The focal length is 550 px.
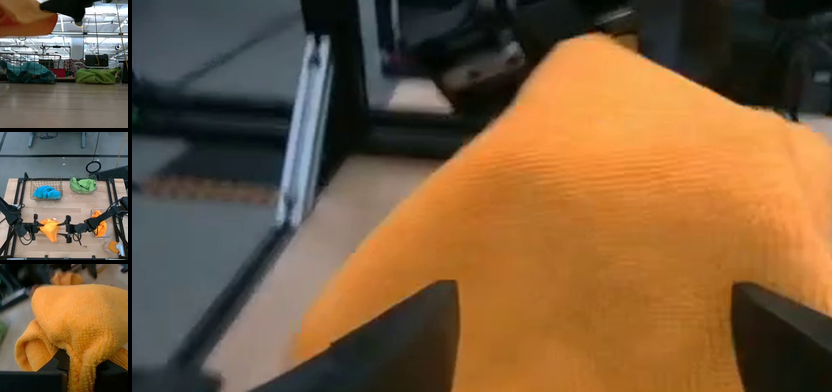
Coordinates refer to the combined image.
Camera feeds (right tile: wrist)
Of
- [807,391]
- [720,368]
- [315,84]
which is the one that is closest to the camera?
[807,391]

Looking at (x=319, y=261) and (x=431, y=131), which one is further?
(x=431, y=131)

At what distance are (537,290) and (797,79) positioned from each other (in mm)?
429

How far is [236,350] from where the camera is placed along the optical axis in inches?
12.62

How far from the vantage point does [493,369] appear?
0.410ft

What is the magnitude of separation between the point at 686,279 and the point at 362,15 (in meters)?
0.416

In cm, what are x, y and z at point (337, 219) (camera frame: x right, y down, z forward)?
(-10.7, 1.9, 42.6)

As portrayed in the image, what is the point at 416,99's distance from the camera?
0.567 metres

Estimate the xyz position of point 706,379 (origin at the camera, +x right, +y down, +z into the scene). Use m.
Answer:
(0.046, 0.038, 0.107)

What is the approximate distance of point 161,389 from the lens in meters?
0.291

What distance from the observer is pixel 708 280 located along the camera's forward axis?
109 mm

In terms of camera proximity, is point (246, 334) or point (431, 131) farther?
point (431, 131)

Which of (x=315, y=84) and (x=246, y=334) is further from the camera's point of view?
(x=315, y=84)

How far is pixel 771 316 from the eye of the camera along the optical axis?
8.4 centimetres

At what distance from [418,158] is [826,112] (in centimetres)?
187.7

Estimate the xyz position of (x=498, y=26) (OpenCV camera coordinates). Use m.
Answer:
(0.007, -0.069, 0.223)

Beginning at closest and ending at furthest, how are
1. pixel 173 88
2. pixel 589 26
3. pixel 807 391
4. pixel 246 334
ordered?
pixel 807 391
pixel 589 26
pixel 246 334
pixel 173 88

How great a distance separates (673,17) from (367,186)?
1.058ft

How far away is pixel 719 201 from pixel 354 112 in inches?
16.77

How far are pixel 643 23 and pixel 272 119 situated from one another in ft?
1.378

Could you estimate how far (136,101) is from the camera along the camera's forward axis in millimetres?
547

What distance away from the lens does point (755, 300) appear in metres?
0.091

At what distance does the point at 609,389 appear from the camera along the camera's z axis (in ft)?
0.377
